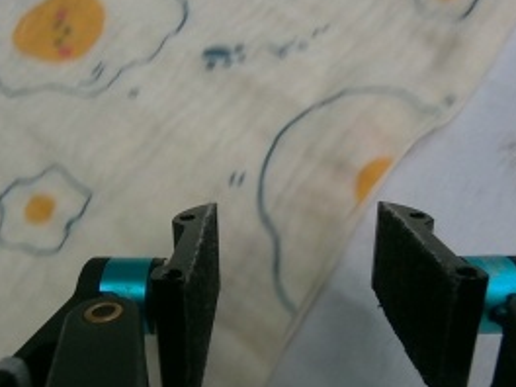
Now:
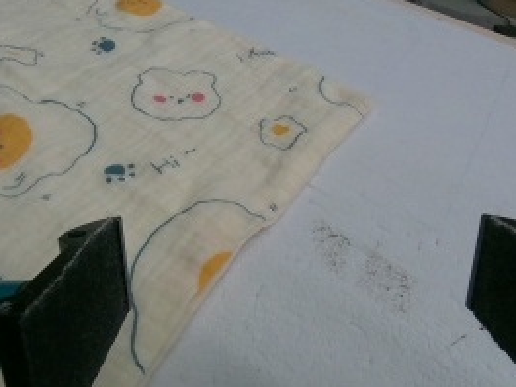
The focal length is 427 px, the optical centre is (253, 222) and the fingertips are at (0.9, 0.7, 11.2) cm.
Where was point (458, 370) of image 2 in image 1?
out of view
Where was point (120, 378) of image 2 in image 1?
[266, 320]
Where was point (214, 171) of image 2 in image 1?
[359, 52]
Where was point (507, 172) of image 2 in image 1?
out of view
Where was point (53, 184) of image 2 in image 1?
[140, 75]
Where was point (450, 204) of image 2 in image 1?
out of view
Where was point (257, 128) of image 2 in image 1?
out of view
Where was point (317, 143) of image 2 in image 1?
[506, 8]
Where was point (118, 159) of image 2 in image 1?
[221, 38]
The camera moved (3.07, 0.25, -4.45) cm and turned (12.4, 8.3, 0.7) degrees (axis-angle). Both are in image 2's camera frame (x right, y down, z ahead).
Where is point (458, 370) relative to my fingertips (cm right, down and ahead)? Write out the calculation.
Same point in image 1: out of view, so can't triangulate
Depth by eye ~ 15.6 cm
Right of the camera = (x - centre x) * depth / focal length = (458 - 253) * 15.6 / 427 = 7.5 cm
Down from the camera = (y - centre y) * depth / focal length = (370 - 222) * 15.6 / 427 = 5.4 cm
From the fingertips = (right, down, depth) - fingertips = (7.5, 5.4, 15.6) - (0.9, 0.7, 11.2) = (6.6, 4.7, 4.4) cm
Between the fingers? no
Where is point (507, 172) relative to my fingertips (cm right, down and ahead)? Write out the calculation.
Same point in image 1: out of view, so can't triangulate
Depth by eye ~ 23.7 cm
Right of the camera = (x - centre x) * depth / focal length = (507 - 253) * 23.7 / 427 = 14.1 cm
Down from the camera = (y - centre y) * depth / focal length = (172 - 222) * 23.7 / 427 = -2.8 cm
From the fingertips = (right, down, depth) - fingertips = (14.1, -2.8, 23.7) - (0.9, 0.7, 11.2) = (13.2, -3.5, 12.5) cm
Between the fingers? no
